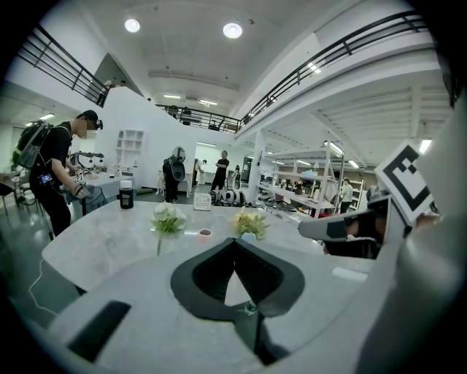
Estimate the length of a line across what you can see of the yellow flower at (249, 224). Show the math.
True size ≈ 15.8 cm
Endpoints: (233, 219), (266, 229)
Apparent size = √((266 - 233)² + (229 - 219)²) = 34 px
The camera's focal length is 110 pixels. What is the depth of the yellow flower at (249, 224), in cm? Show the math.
Depth = focal length · true size / apparent size = 110 · 15.8 / 34 = 51.1 cm
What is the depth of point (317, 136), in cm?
293.4
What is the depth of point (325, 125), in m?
1.952
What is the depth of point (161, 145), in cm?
300.7
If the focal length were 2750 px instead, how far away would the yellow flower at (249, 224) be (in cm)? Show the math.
Depth = focal length · true size / apparent size = 2750 · 15.8 / 34 = 1277.9 cm
